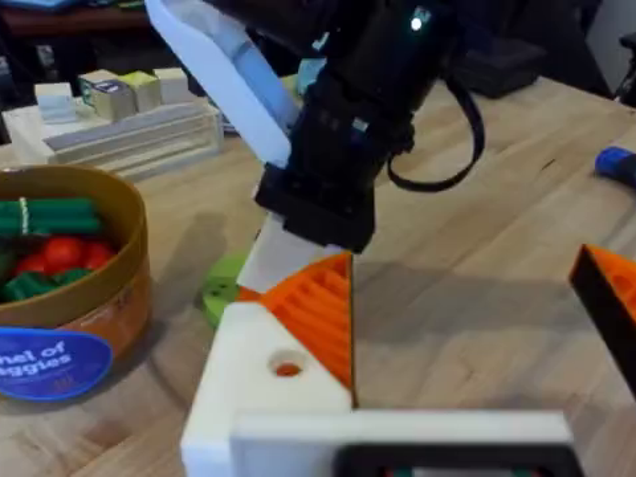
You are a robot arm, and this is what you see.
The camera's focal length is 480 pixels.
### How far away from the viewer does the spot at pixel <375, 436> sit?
8.9cm.

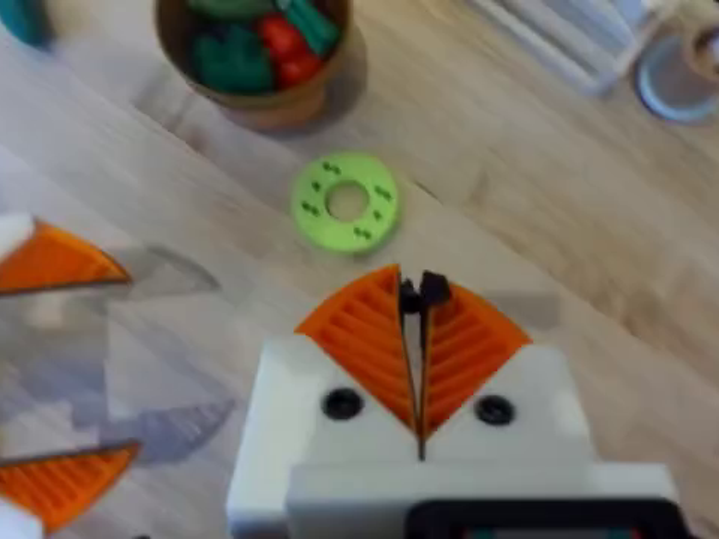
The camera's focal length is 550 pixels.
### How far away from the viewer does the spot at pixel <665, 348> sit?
47.1cm.

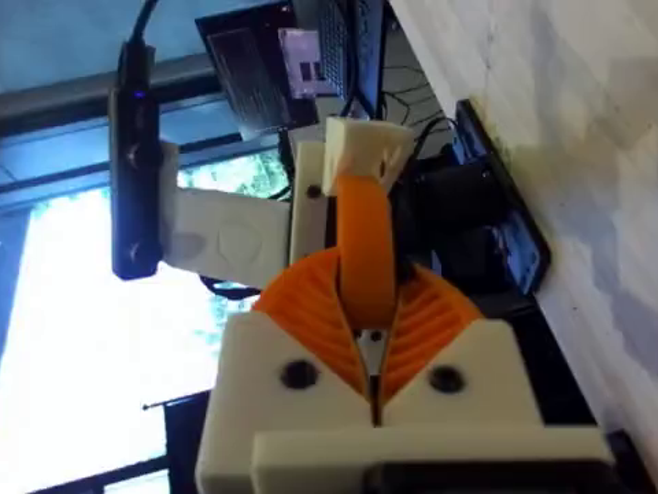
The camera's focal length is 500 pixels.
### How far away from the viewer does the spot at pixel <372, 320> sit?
16.9cm.

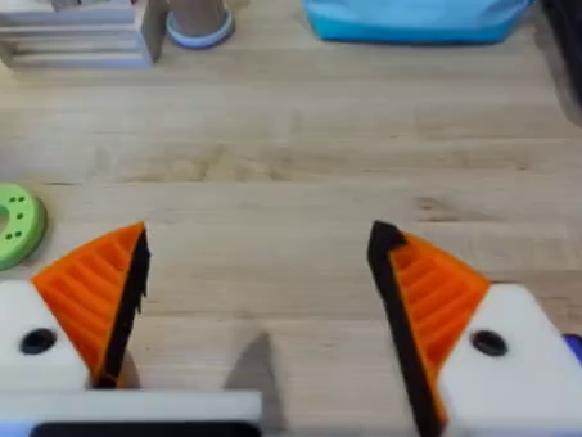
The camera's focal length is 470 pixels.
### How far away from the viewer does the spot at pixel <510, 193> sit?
45.2cm.

